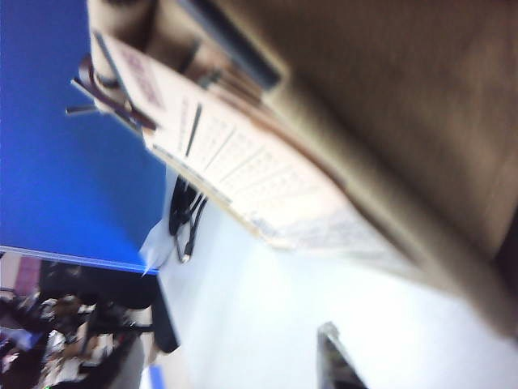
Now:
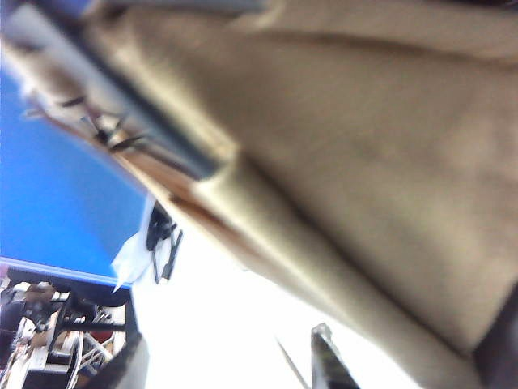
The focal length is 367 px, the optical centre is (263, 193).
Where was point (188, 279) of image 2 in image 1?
[207, 250]
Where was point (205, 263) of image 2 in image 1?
[221, 233]
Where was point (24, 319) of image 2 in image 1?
[54, 332]
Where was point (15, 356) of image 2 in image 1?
[47, 370]
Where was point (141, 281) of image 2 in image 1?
[166, 265]
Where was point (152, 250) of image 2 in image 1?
[174, 234]
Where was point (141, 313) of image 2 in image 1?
[168, 290]
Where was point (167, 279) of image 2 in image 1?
[190, 255]
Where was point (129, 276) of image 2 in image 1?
[155, 262]
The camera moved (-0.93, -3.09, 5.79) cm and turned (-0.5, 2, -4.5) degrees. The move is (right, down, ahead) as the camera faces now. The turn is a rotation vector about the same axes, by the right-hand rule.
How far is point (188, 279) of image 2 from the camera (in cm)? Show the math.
Match in image 1: (207, 250)
Lens distortion: small
Corrected for the turn = (207, 250) rotated by (0.5, -2, 4.5) degrees = (190, 242)
Disparity in y = 242 − 279 = -37 px
Pixels from centre = 242 − 193 = 49 px
Depth = (focal length × move down − pixels from centre × move ahead) ÷ disparity = (367 × (-3.09) − 49 × 5.79) ÷ (-37) = (-1134.03 − 283.71) ÷ (-37) = -1417.74 ÷ (-37) = 38.3 cm
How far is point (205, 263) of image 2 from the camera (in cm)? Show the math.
Match in image 1: (221, 233)
Lens distortion: small
Corrected for the turn = (221, 233) rotated by (0.5, -2, 4.5) degrees = (205, 226)
Disparity in y = 226 − 263 = -37 px
Pixels from centre = 226 − 193 = 33 px
Depth = (focal length × move down − pixels from centre × move ahead) ÷ disparity = (367 × (-3.09) − 33 × 5.79) ÷ (-37) = (-1134.03 − 191.07) ÷ (-37) = -1325.1 ÷ (-37) = 35.8 cm
